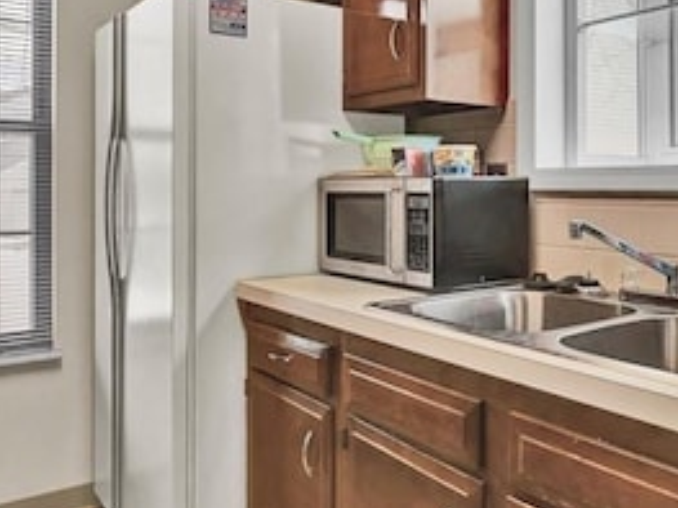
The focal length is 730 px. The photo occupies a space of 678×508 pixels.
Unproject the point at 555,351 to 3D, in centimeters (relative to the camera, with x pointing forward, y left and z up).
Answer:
(117, -35, -15)

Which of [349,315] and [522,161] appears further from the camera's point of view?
[522,161]

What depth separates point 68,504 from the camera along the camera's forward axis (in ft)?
9.77

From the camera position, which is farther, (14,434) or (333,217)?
(14,434)

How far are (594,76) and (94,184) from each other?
1940 millimetres

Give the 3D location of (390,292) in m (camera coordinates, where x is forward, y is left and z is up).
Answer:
(1.88, -0.14, -0.09)

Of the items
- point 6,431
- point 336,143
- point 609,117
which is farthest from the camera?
point 6,431

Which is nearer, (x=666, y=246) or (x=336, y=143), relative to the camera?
(x=666, y=246)

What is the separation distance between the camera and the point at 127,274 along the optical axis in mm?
2433

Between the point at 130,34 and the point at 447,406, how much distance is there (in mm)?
1615

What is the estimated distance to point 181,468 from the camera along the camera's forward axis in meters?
2.12

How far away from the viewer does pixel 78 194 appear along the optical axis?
9.62 ft

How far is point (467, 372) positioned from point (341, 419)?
485mm

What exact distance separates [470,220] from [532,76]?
468 millimetres

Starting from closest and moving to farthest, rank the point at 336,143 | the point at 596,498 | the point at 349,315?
the point at 596,498, the point at 349,315, the point at 336,143

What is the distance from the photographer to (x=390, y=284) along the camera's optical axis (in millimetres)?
1967

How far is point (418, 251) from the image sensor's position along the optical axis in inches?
72.7

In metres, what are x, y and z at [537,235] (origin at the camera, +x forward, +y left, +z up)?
(1.99, -0.56, 0.06)

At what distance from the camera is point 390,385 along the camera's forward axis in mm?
1525

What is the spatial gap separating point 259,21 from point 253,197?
51 cm

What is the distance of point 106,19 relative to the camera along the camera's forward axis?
2.92 meters

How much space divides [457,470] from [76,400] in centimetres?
205

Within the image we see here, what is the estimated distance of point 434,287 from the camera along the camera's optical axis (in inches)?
71.4
